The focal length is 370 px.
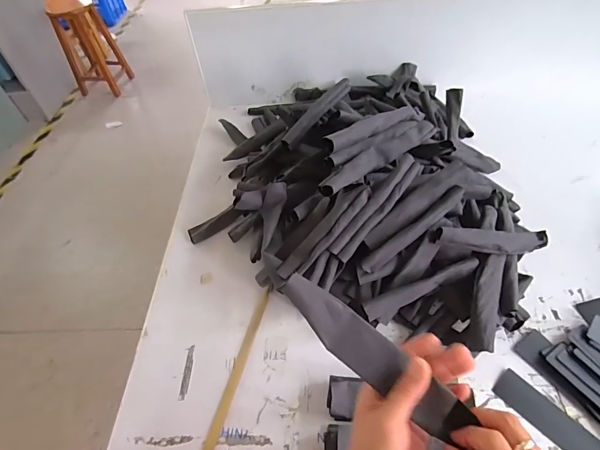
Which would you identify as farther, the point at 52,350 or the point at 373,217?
the point at 52,350

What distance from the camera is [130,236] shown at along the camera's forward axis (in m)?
1.83

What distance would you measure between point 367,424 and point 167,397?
347 mm

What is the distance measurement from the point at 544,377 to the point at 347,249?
33.3 centimetres

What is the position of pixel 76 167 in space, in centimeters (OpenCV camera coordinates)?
(-133.1, -34.2, 218.7)

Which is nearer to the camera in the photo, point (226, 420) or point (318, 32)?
point (226, 420)

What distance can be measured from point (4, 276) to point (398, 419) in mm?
1971

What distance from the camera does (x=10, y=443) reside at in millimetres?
1214

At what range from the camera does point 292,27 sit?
3.019 feet

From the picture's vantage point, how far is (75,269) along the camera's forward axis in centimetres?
169.2

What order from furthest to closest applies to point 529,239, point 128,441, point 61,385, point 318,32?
point 61,385 → point 318,32 → point 529,239 → point 128,441

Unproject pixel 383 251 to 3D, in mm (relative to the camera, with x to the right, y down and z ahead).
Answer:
(125, 40, 552)

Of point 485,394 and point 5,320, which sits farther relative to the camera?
point 5,320

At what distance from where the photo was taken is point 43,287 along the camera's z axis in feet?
5.33

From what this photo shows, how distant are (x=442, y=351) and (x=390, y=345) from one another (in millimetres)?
46

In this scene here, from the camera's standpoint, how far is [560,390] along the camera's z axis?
0.51m

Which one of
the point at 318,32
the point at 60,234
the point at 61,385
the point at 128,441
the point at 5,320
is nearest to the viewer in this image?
the point at 128,441

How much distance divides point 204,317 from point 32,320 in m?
1.29

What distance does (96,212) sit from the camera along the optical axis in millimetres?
1956

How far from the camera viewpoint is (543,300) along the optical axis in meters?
0.61

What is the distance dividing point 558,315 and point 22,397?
1.61m

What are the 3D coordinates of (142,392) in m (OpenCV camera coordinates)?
(-0.234, 0.248, 0.547)

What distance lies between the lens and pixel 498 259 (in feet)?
1.80
